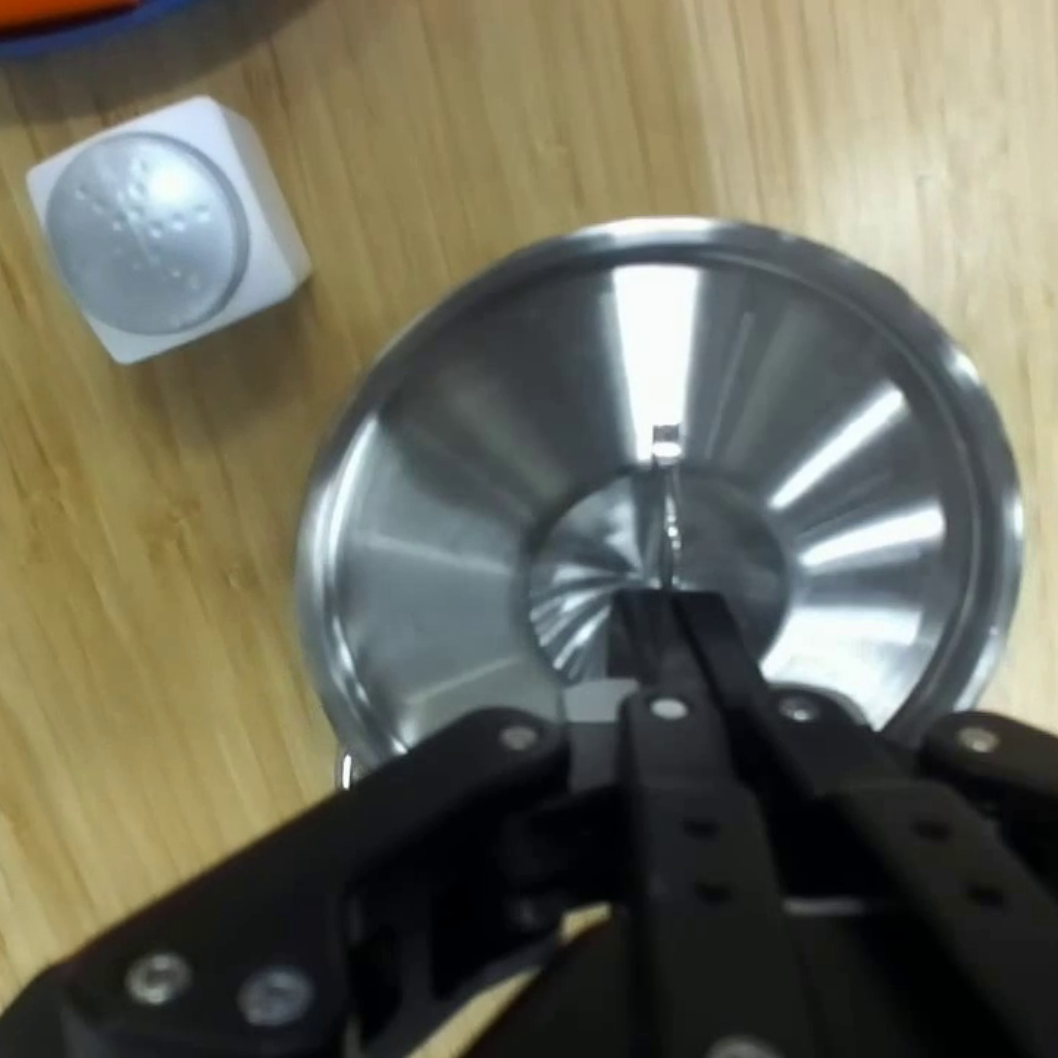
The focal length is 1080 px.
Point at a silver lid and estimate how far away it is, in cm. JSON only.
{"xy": [149, 229], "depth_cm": 16.7}
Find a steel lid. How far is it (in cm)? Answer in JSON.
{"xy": [697, 343], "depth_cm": 16.8}
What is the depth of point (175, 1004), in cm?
8.2
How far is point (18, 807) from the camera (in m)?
0.278
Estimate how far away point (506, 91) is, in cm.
22.3
